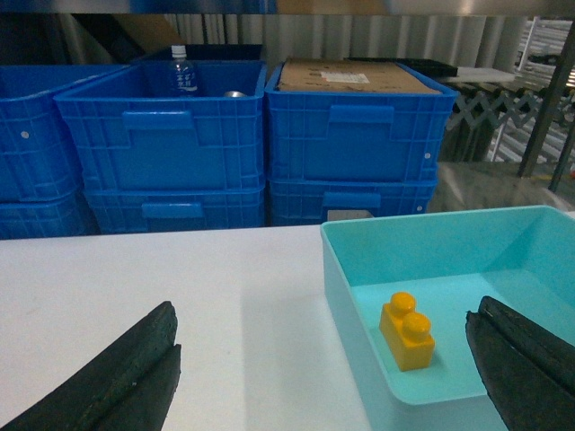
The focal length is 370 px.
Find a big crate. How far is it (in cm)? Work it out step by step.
Pixel: (142, 138)
Opposite edges: (69, 126), (261, 126)
Apparent span = 261 - 69 = 192 px
Real span ≈ 29.6 cm
Distance from the camera = focal length × real span / apparent span = 370 × 29.6 / 192 = 57.0 cm
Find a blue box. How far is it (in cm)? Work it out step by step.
Pixel: (300, 202)
Opposite edges: (271, 202), (427, 202)
Apparent span = 427 - 271 = 156 px
Real span ≈ 29.7 cm
Distance from the camera = focal length × real span / apparent span = 370 × 29.7 / 156 = 70.4 cm
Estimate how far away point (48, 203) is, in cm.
58.1
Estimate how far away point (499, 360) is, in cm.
8.8
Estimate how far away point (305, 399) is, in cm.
35.0
